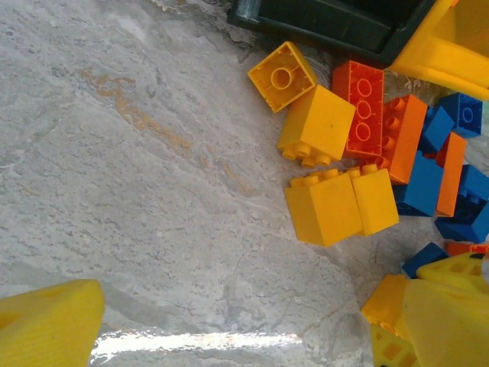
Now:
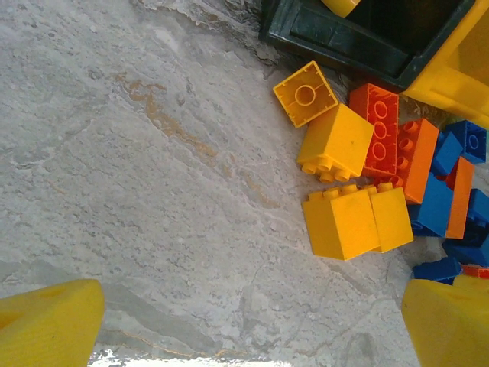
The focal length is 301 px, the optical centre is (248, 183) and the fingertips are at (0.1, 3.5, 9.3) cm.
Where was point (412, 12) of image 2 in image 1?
out of view
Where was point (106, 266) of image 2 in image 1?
[86, 263]
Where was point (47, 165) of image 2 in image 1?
[18, 168]
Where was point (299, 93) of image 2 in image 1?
[275, 77]
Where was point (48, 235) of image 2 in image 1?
[25, 236]
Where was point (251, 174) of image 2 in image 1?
[230, 163]
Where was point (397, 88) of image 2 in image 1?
[381, 64]
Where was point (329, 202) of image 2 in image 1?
[308, 189]
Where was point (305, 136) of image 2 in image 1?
[285, 121]
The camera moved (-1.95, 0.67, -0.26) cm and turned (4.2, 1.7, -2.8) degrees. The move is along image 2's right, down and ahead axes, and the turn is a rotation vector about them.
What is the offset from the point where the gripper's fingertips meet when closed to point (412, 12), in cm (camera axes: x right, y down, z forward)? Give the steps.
In image 1: out of view, so can't triangulate
Depth ≈ 21.3 cm
Right of the camera ≈ 11.8 cm
Down from the camera ≈ -12.3 cm
Offset = (right, down, depth) - fingertips = (11.8, -12.3, 21.3) - (0.1, 3.5, 9.3) = (11.7, -15.8, 12.0) cm
Between the fingers? no
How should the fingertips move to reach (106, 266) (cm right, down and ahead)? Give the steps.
In image 1: (86, 263)
Lens distortion: small
With the camera's turn undone = (86, 263) rotated by (-4.2, -1.7, 2.8) degrees = (66, 280)
Shift in x = 66 - 106 = -40 px
Pixels from centre = 66 - 248 = -182 px
Depth = (focal length * move right - pixels from centre * move ahead) / shift = (301 * (-1.95) - (-182) * (-0.26)) / (-40) = (-586.95 - 47.32) / (-40) = -634.27 / (-40) = 15.9 cm
Right of the camera = (x - centre x) * depth / focal length = (106 - 248) * 15.9 / 301 = -7.5 cm
Down from the camera = (y - centre y) * depth / focal length = (266 - 183) * 15.9 / 301 = 4.4 cm
Offset = (right, down, depth) - fingertips = (-7.5, 4.4, 15.9) - (0.1, 3.5, 9.3) = (-7.6, 0.9, 6.6) cm
Between the fingers? no
